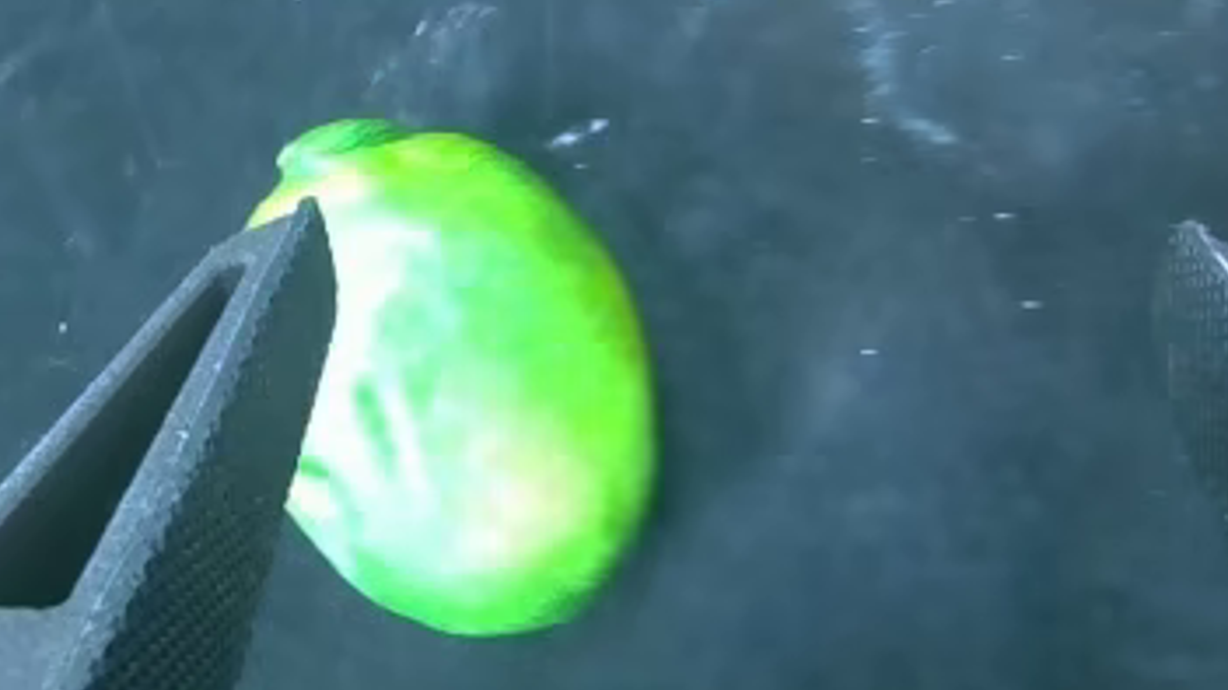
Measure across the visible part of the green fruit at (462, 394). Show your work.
Real span ≈ 7.4 cm
Edge pixels: (431, 135), (491, 632)
Span in the image = √((491 − 431)² + (632 − 135)²) = 501 px
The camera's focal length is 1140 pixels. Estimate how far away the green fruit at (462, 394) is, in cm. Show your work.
Depth = focal length × real span ÷ span in the image = 1140 × 7.4 ÷ 501 = 16.8 cm
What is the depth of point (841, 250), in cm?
20.5
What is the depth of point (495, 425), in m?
0.156
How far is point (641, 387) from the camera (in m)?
0.169
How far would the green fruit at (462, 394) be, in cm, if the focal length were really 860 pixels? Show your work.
Depth = focal length × real span ÷ span in the image = 860 × 7.4 ÷ 501 = 12.7 cm
